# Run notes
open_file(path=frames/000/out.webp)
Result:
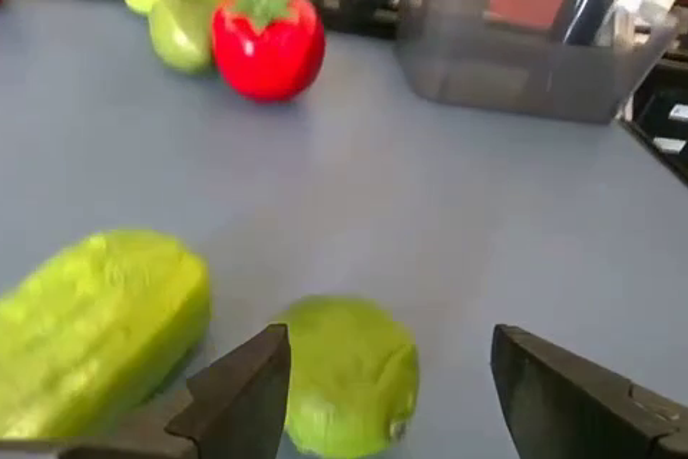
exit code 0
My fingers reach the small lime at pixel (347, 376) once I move 1.1 centimeters left, 1.6 centimeters down and 1.1 centimeters forward.
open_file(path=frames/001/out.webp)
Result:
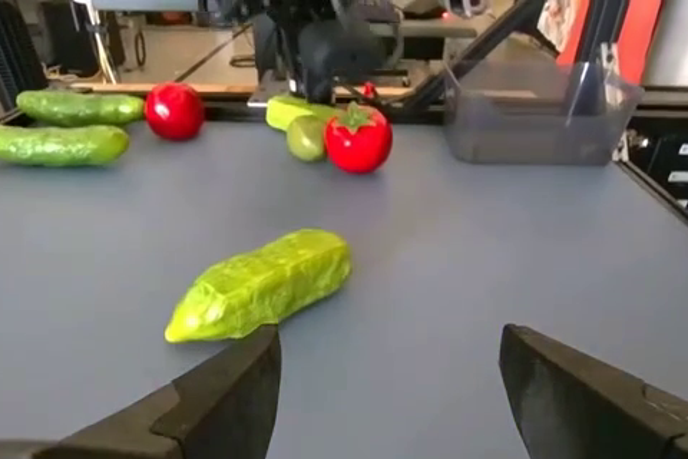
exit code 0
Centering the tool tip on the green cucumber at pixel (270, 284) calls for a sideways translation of 5.9 centimeters left.
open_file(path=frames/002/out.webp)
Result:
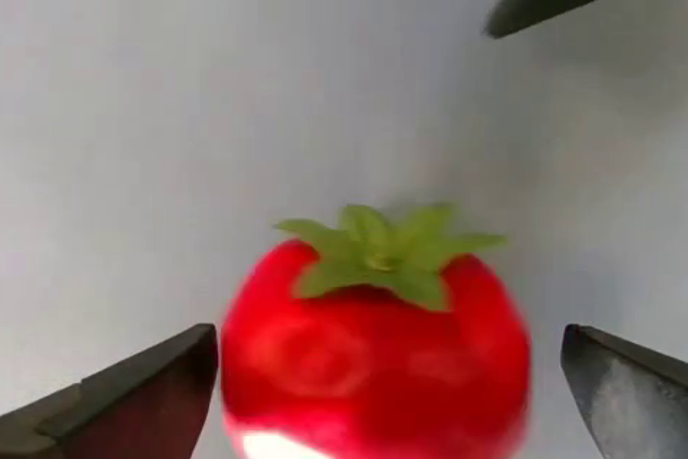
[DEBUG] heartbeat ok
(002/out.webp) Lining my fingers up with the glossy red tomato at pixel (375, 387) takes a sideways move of 0.5 centimeters left.
